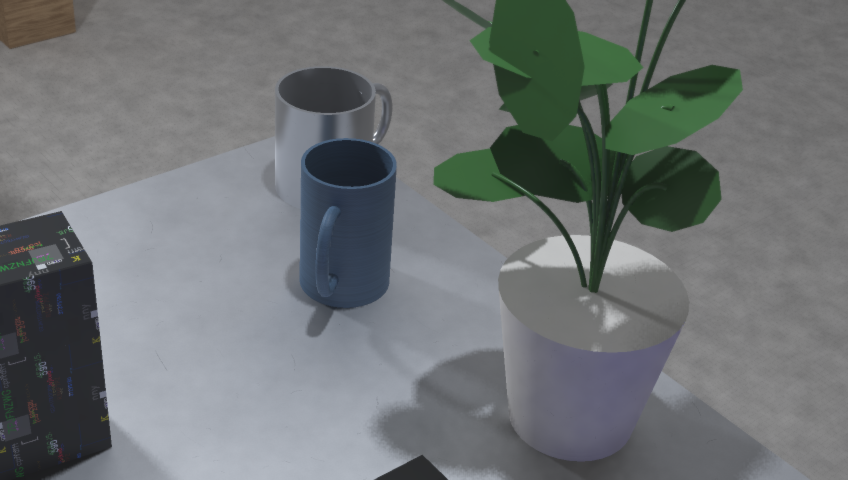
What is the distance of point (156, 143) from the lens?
112.32 inches

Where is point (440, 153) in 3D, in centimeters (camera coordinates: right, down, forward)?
(3.8, -19.9, 290.0)

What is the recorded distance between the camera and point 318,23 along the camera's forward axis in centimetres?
341.0

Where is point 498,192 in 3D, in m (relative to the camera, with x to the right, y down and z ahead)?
(0.051, -0.032, 0.859)

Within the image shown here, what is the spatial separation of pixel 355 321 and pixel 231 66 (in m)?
2.27

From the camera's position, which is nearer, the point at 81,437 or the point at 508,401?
the point at 81,437

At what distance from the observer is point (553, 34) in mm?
662

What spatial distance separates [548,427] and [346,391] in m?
0.16

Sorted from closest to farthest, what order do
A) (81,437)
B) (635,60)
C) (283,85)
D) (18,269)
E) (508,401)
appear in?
(635,60) → (18,269) → (81,437) → (508,401) → (283,85)

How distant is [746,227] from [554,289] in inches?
77.55

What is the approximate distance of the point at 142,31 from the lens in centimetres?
330.2

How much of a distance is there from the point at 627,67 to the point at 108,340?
48.3 cm

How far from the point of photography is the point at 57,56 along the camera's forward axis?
3.16 meters

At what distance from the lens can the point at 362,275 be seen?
39.51 inches

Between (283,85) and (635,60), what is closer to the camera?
(635,60)

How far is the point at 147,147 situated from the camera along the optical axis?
111.67 inches

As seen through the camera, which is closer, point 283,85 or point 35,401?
point 35,401

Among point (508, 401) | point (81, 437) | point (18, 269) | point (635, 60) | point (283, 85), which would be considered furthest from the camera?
point (283, 85)

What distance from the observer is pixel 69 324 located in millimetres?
799

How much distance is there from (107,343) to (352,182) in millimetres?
234

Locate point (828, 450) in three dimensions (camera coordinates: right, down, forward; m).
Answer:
(0.700, 0.364, 2.179)

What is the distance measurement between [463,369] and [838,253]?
75.16 inches

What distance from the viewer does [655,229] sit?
2.70m
